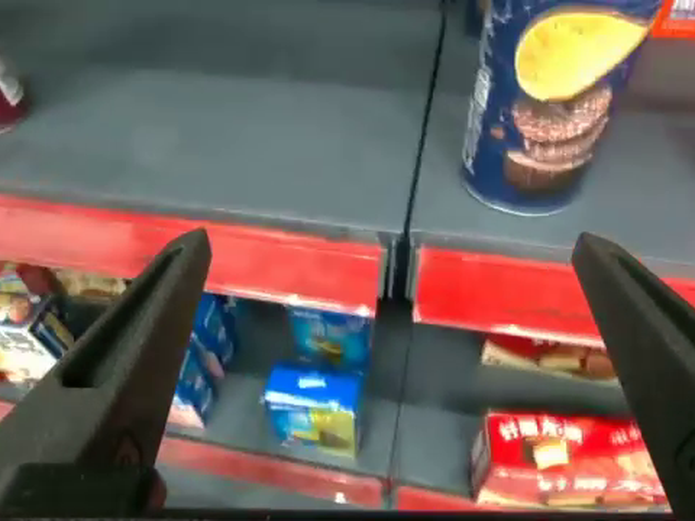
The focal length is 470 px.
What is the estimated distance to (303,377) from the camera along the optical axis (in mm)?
494

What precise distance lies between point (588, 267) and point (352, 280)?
0.153 m

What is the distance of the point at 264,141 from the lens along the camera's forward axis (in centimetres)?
30.4

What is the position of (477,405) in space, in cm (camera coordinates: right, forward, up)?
(16.1, 58.1, -18.1)

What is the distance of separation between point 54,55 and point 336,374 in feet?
1.257

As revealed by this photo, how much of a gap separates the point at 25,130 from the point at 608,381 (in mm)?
651

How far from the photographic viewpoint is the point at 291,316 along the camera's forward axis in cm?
56.3

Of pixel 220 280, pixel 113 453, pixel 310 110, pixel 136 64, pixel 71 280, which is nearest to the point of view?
pixel 113 453

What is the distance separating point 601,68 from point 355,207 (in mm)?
132

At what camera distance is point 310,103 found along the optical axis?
0.330m

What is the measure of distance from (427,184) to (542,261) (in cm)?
7.6

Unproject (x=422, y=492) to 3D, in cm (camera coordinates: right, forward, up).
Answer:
(8.4, 52.5, -26.0)

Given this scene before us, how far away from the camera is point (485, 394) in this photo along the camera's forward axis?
1.934 ft

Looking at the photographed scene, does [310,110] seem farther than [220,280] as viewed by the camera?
Yes

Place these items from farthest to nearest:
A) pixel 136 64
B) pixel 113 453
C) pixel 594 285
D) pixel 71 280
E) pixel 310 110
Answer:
pixel 71 280 > pixel 136 64 > pixel 310 110 > pixel 594 285 > pixel 113 453

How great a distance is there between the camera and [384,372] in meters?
0.617

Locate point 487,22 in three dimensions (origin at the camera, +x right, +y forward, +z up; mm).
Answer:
(60, 198, 101)

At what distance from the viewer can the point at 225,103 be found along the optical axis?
335mm

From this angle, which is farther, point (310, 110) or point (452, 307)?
point (310, 110)

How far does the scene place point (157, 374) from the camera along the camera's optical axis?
0.090 meters

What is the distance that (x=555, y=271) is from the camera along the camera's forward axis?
0.743ft

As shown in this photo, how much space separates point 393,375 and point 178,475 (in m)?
0.364

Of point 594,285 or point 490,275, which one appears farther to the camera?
point 490,275
